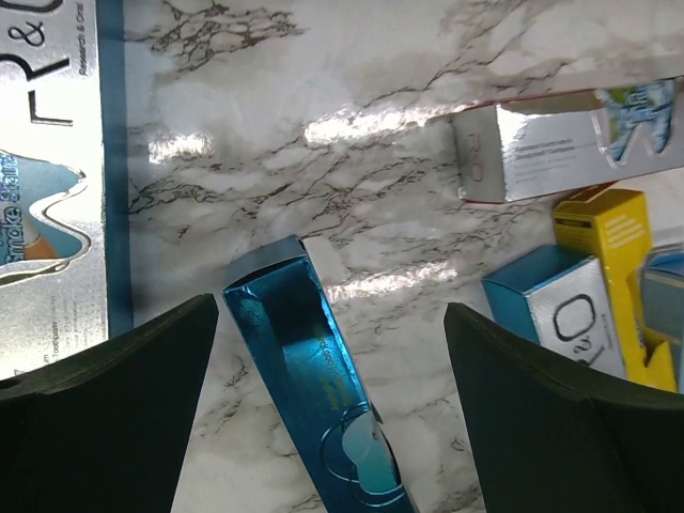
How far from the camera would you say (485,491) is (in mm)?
113

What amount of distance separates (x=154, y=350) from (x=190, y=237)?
113 millimetres

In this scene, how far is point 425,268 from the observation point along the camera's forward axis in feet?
0.795

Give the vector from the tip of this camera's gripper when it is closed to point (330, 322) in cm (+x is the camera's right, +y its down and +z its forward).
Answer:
(0.0, 0.8, 3.5)

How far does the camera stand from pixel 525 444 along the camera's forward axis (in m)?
0.087

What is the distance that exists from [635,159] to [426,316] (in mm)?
136

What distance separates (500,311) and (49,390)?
226mm

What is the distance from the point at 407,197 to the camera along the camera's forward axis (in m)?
0.231

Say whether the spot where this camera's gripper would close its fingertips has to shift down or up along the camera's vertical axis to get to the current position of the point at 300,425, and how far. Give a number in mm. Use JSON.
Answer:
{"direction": "down", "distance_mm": 57}

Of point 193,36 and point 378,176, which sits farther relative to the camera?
point 378,176

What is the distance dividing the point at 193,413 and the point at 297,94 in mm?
153

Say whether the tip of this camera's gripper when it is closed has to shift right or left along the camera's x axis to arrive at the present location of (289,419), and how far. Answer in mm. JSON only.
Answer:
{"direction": "left", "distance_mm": 19}

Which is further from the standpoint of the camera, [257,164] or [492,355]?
[257,164]

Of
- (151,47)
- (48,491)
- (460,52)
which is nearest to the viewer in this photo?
(48,491)

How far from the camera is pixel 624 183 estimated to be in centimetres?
26.2

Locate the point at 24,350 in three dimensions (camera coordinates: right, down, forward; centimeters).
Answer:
(-12.9, 3.5, 16.6)

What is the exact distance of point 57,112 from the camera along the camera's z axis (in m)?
0.151

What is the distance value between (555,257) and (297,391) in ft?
0.534

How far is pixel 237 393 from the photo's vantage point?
23.2 centimetres

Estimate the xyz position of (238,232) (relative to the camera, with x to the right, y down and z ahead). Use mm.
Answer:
(-54, -15, 214)

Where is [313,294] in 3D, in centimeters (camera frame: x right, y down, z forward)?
(-1.3, 1.4, 17.9)

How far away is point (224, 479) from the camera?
0.241 meters

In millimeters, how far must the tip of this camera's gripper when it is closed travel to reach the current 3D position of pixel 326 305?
34

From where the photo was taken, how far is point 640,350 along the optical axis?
24.6cm

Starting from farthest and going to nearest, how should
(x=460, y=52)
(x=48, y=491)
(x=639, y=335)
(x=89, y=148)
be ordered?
(x=639, y=335) → (x=460, y=52) → (x=89, y=148) → (x=48, y=491)

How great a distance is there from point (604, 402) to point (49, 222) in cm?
18.4
